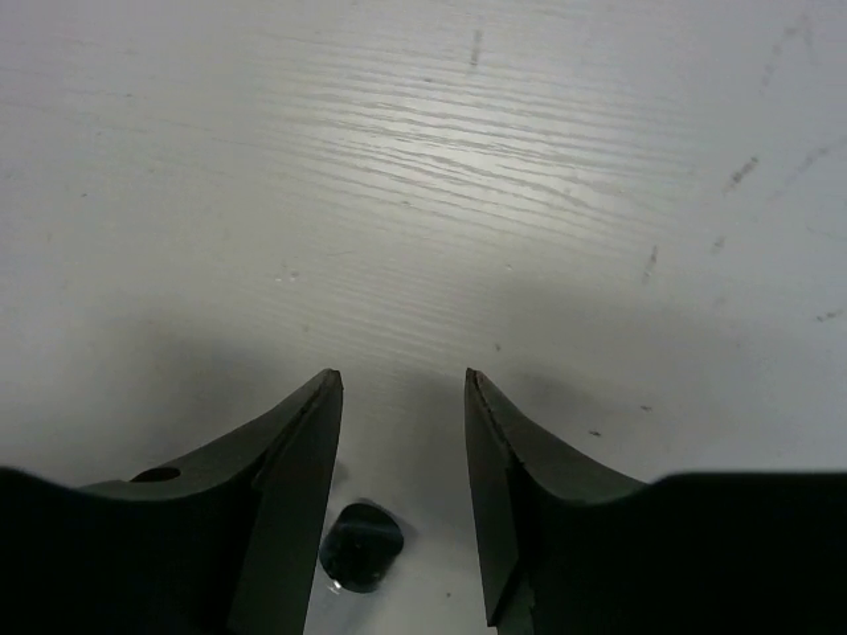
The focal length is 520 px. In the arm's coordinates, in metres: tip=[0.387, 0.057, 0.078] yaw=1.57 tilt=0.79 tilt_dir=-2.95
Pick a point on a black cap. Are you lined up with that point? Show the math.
Black cap: at (363, 543)
Spot straight below the gripper: (438, 348)
Error right in the picture ≈ -0.025 m
Error up in the picture ≈ -0.076 m
Picture right, in the arm's axes = (cos(yaw), sin(yaw)) = (cos(1.57), sin(1.57)) = (0.001, 1.000)
Picture up, in the arm's axes = (-sin(yaw), cos(yaw)) = (-1.000, 0.001)
Move = error right · picture right + error up · picture up = -0.025 · (0.001, 1.000) + (-0.076) · (-1.000, 0.001) = (0.076, -0.025) m
Target = tip + move = (0.387, 0.057) + (0.076, -0.025) = (0.463, 0.032) m
Distance to move = √(0.076² + (-0.025)²) = 0.080 m
Lined up (within 0.02 m)? 0.080 ≥ 0.02, so no
